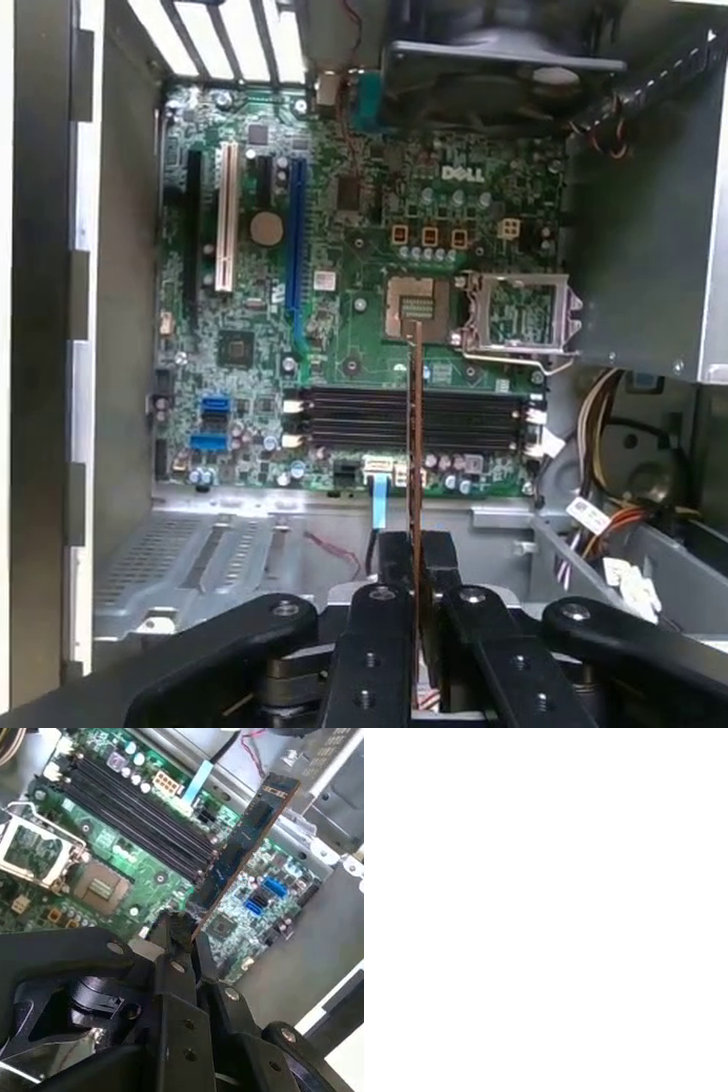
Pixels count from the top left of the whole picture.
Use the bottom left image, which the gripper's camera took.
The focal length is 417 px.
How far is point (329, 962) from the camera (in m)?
0.285
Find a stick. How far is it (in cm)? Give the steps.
Pixel: (248, 845)
Edges: (194, 917), (285, 777)
Span in the image = √((285 − 194)² + (917 − 777)²) = 167 px
True span ≈ 5.7 cm
Distance = focal length × true span / span in the image = 417 × 5.7 / 167 = 14.2 cm
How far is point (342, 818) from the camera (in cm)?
35.2
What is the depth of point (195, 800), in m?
0.328
